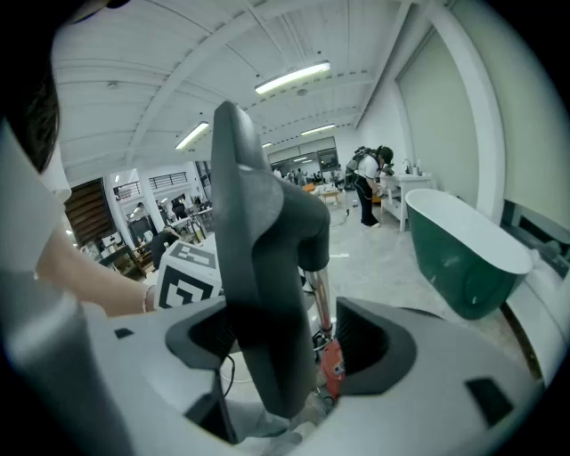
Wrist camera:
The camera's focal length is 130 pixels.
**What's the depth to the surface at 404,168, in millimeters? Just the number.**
1789

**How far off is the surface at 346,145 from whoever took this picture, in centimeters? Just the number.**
432.9

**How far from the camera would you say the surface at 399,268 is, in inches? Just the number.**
42.5

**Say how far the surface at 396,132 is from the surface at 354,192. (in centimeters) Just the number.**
284.4

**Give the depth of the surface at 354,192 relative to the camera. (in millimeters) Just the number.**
4571

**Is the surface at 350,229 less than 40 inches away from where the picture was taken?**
Nope.

